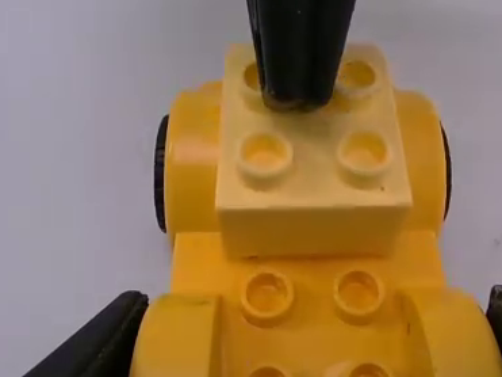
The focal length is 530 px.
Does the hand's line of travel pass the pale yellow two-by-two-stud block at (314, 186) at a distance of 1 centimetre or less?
no
